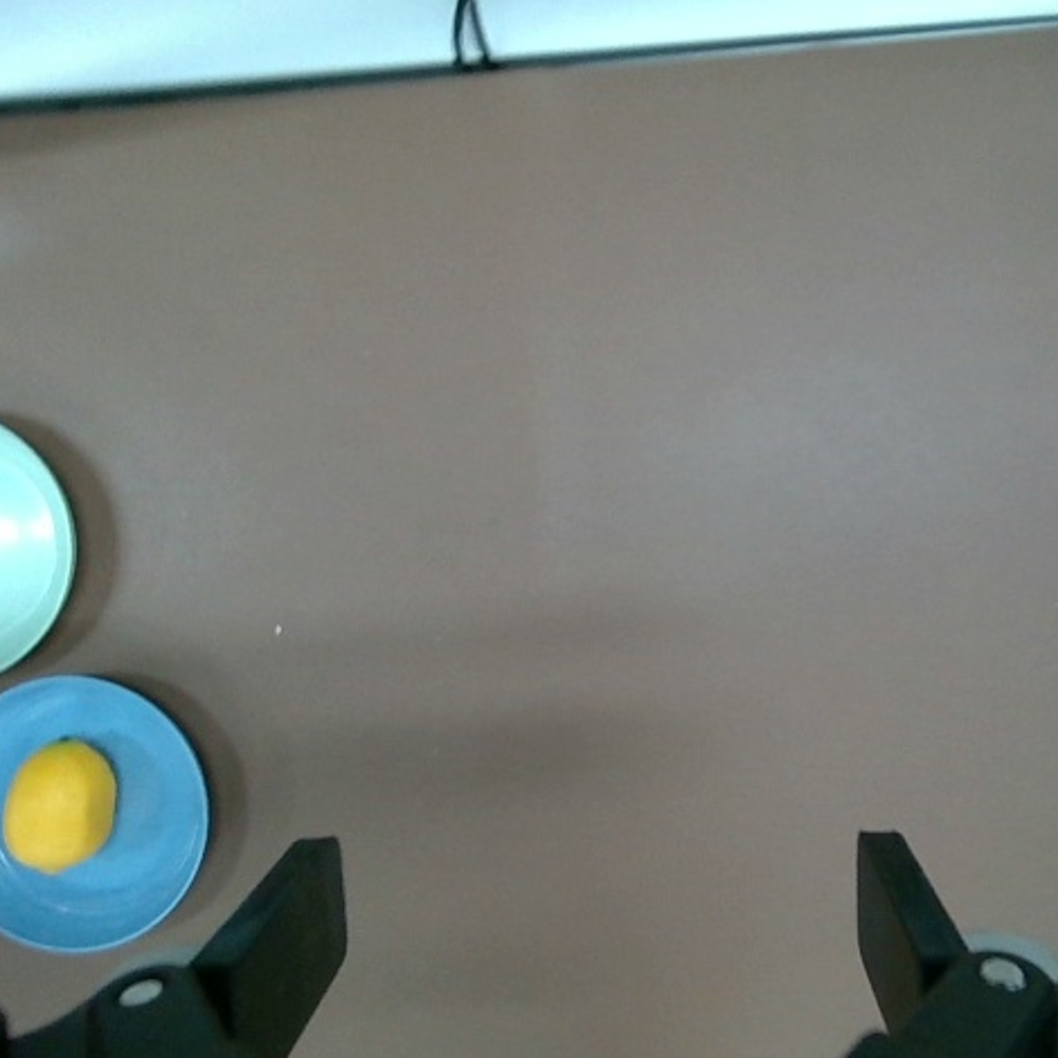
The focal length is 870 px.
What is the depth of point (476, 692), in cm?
62.8
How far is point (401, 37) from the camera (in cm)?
61.2
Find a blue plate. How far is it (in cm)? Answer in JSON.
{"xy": [160, 872], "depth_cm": 62.4}
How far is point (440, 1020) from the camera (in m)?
0.637
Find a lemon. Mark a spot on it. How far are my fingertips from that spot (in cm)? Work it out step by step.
Where the fingertips would meet: pixel (601, 849), depth ~ 16.4 cm
Lemon: pixel (57, 807), depth ~ 57.5 cm
Forward = object depth - fingertip depth = 57.5 - 16.4 = 41.1 cm
Right of the fingertips ~ -39.0 cm
Down from the fingertips ~ 12.3 cm
Distance = sqrt(forward**2 + right**2 + down**2) = sqrt(41.1**2 + (-39.0)**2 + 12.3**2) = 58.0 cm
